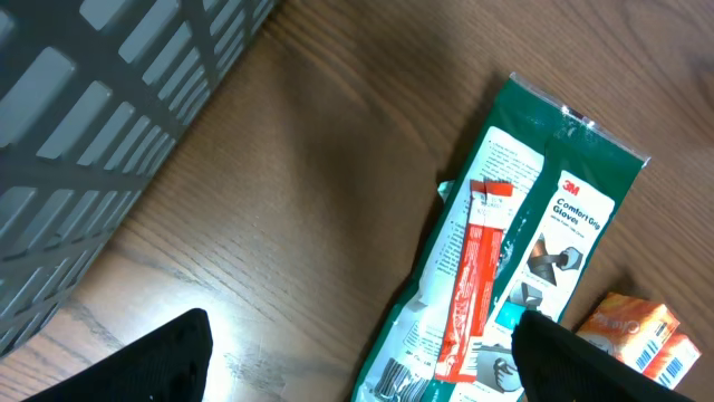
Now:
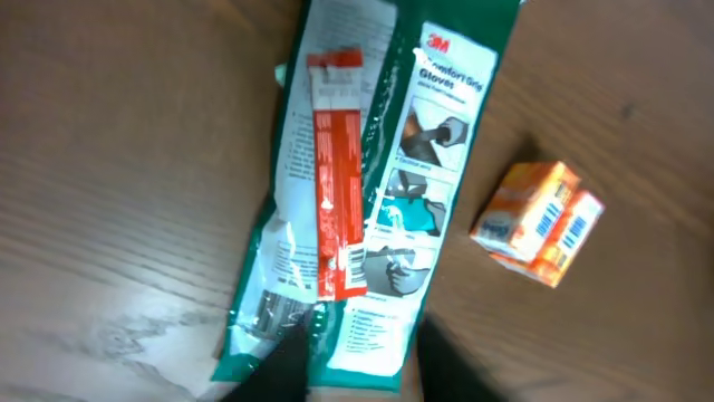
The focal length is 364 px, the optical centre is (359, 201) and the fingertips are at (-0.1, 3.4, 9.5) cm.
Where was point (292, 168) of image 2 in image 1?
[441, 264]
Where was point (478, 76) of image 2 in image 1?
[597, 218]
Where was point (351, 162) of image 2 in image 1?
[489, 269]
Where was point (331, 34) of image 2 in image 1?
[493, 168]
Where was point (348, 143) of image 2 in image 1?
[490, 254]
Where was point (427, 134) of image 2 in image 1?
[551, 258]
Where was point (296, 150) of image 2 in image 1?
[447, 250]
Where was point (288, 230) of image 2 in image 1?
[425, 312]
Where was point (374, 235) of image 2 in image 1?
[490, 331]
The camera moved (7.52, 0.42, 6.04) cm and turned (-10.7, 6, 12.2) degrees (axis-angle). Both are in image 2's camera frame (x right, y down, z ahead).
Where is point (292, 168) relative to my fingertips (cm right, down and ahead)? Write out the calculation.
In image 1: (441, 264)
Lens distortion: small
With the camera's turn undone = (441, 264) rotated by (10.7, -6, -12.2) degrees = (405, 181)
Disparity in x = 405 - 292 = 113 px
Pixels from centre = 405 - 359 = 46 px
Depth = (focal length * move right - pixels from centre * move ahead) / disparity = (364 * 7.52 - 46 * 6.04) / 113 = (2737.28 - 277.84) / 113 = 2459.44 / 113 = 21.8 cm
Right of the camera = (x - centre x) * depth / focal length = (292 - 359) * 21.8 / 364 = -4.0 cm
Down from the camera = (y - centre y) * depth / focal length = (168 - 201) * 21.8 / 364 = -2.0 cm
Offset = (right, down, depth) - fingertips = (-4.0, -2.0, 21.8) - (-0.1, 3.4, 9.5) = (-3.9, -5.4, 12.3) cm
Is that point where the fingertips would close? no
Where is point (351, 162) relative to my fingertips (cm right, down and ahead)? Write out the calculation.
In image 1: (489, 269)
Lens distortion: small
With the camera's turn undone = (489, 269) rotated by (10.7, -6, -12.2) degrees = (450, 176)
Disparity in x = 450 - 351 = 99 px
Pixels from centre = 450 - 359 = 91 px
Depth = (focal length * move right - pixels from centre * move ahead) / disparity = (364 * 7.52 - 91 * 6.04) / 99 = (2737.28 - 549.64) / 99 = 2187.64 / 99 = 22.1 cm
Right of the camera = (x - centre x) * depth / focal length = (351 - 359) * 22.1 / 364 = -0.5 cm
Down from the camera = (y - centre y) * depth / focal length = (162 - 201) * 22.1 / 364 = -2.4 cm
Offset = (right, down, depth) - fingertips = (-0.5, -2.4, 22.1) - (-0.1, 3.4, 9.5) = (-0.4, -5.8, 12.6) cm
Is that point where the fingertips would close? no
